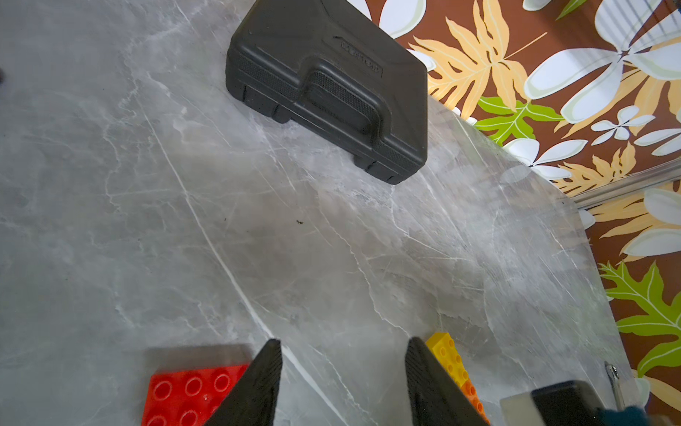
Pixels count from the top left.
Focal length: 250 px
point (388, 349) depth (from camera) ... 25.5 cm.
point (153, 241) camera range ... 19.0 cm.
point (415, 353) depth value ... 8.6 cm.
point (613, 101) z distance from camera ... 48.3 cm.
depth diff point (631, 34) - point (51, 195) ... 21.9 cm.
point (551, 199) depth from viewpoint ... 61.1 cm.
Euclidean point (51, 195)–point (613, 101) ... 82.3 cm.
